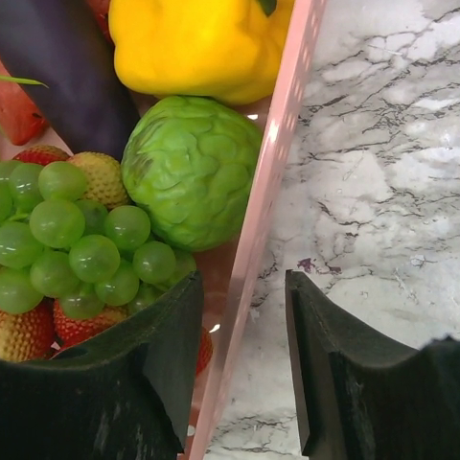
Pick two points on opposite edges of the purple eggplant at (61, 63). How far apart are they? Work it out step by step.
True size ≈ 4.6 cm
Edges: (24, 90), (102, 34)
Size in pixels = √((102 − 24)² + (90 − 34)²) = 96 px
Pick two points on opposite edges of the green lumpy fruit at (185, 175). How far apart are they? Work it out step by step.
True size ≈ 6.6 cm
Edges: (169, 243), (205, 99)
Size in pixels = √((205 − 169)² + (243 − 99)²) = 148 px
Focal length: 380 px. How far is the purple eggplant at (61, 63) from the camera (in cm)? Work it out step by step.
Distance = focal length × true size ÷ size in pixels = 380 × 4.6 ÷ 96 = 18.2 cm
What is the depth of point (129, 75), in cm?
17.5
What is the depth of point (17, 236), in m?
0.141
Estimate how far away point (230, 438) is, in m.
0.255
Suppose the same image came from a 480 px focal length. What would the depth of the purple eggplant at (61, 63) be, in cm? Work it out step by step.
Distance = focal length × true size ÷ size in pixels = 480 × 4.6 ÷ 96 = 23.0 cm
